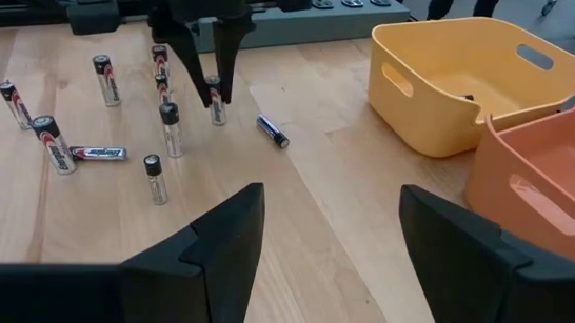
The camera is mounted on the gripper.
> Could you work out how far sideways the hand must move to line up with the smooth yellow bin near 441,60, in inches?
6.4 inches right
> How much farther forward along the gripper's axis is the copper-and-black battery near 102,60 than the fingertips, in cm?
20.7 centimetres
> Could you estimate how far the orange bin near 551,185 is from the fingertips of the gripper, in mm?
164 millimetres
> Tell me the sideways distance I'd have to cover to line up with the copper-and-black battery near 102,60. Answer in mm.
187 millimetres left
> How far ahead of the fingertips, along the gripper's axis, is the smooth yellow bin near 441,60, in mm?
332 millimetres
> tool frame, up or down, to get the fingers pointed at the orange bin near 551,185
down
